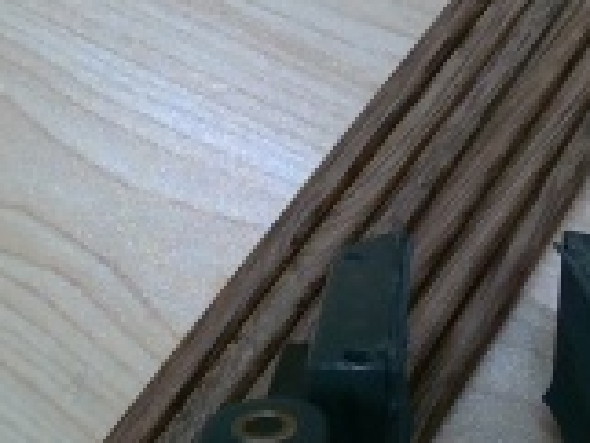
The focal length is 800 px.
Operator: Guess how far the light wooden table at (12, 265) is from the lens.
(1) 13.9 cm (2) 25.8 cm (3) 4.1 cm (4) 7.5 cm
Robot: (1)
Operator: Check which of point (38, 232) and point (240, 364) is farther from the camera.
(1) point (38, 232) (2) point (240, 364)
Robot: (1)
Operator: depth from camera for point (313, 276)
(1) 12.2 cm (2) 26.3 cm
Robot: (1)
